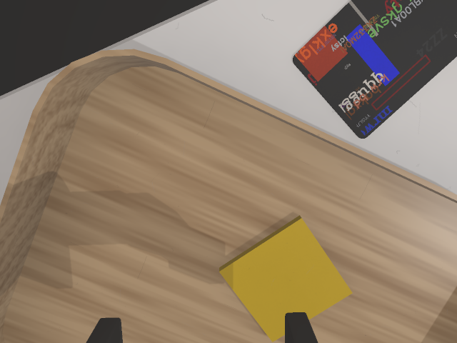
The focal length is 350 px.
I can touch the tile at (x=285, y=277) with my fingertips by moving 40 mm right, 10 mm up and 34 mm forward.
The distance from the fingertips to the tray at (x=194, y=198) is 64 mm.
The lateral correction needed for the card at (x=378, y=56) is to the right.
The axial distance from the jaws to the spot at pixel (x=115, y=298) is 38 mm.
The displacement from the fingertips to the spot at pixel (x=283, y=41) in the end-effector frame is 37 mm right, 127 mm up and 39 mm forward.
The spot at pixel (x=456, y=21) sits 183 mm from the gripper's fingertips.
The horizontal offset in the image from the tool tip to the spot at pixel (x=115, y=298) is 49 mm left.
